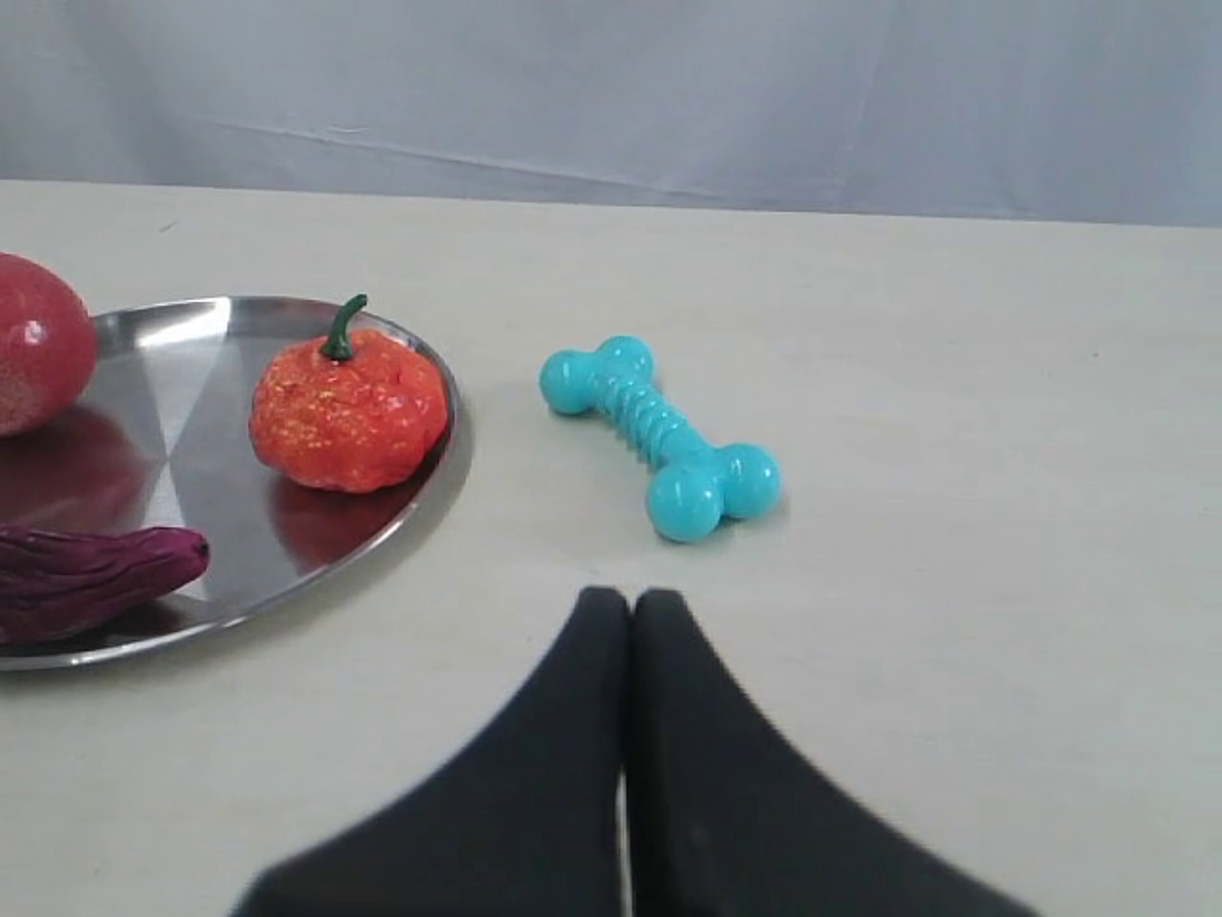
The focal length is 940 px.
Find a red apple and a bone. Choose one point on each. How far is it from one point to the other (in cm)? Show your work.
Red apple: at (48, 342), depth ≈ 41.8 cm
Bone: at (701, 486), depth ≈ 37.6 cm
Gap in the image plane ≈ 29.0 cm
Depth gap = 41.8 − 37.6 = 4.2 cm
Distance = √(gap in the image plane² + depth gap²) = √(29.0² + 4.2²) = 29.3 cm
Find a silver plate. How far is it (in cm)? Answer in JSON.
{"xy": [149, 449], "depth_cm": 43.4}
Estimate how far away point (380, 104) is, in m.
1.058
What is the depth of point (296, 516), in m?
0.395
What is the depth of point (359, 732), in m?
0.312
